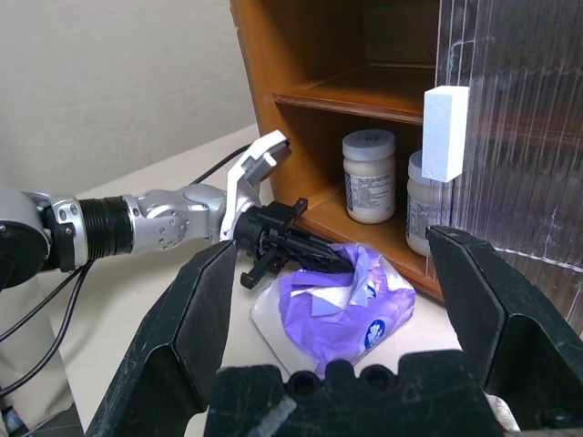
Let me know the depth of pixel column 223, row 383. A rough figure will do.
About 0.06 metres.

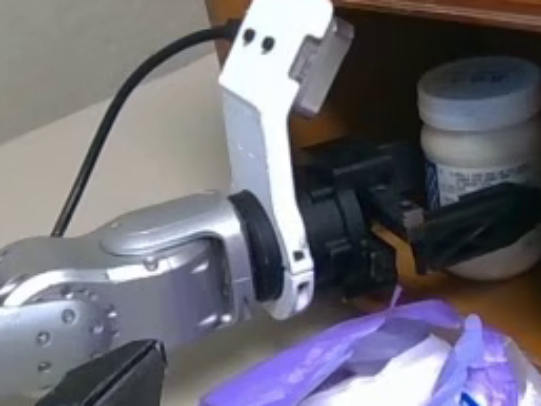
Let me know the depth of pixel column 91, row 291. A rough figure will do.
About 0.28 metres.

